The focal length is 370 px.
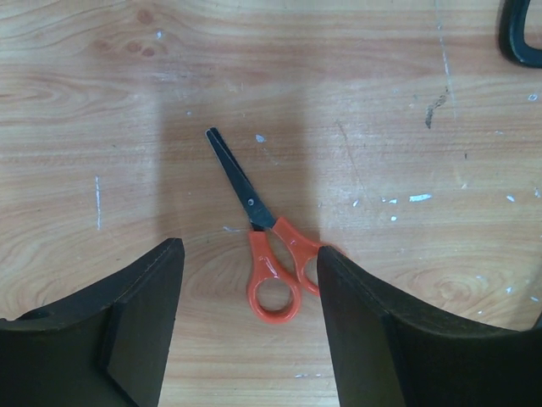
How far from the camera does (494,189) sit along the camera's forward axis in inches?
6.09

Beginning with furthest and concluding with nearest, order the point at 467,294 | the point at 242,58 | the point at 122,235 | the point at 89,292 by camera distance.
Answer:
the point at 467,294 > the point at 122,235 > the point at 242,58 > the point at 89,292

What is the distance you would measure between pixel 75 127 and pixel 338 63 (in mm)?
101

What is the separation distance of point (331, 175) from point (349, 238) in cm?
3.0

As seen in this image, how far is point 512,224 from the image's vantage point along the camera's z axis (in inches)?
6.33

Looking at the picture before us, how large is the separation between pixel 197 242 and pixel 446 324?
0.10m

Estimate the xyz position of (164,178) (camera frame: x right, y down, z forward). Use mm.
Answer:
(-43, -10, 144)

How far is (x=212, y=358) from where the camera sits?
17.5 centimetres

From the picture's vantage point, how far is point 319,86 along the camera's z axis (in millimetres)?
136

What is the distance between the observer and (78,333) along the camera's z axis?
59 mm

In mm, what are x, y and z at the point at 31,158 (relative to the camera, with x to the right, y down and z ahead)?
(-94, -18, 138)

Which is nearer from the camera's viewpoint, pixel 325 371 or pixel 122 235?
pixel 122 235

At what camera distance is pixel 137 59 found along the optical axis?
0.422ft

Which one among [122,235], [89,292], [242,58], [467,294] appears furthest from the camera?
[467,294]

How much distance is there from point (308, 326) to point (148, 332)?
9.2 cm

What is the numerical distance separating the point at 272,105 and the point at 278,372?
5.05 inches

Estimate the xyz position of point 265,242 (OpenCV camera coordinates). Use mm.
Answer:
(-3, 17, 156)

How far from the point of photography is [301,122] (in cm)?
14.0

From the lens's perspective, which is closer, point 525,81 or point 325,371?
point 525,81

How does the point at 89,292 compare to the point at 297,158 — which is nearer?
the point at 89,292

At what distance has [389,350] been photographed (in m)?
0.07

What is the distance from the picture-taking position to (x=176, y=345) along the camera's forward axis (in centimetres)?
17.2

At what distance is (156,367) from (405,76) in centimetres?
13.1
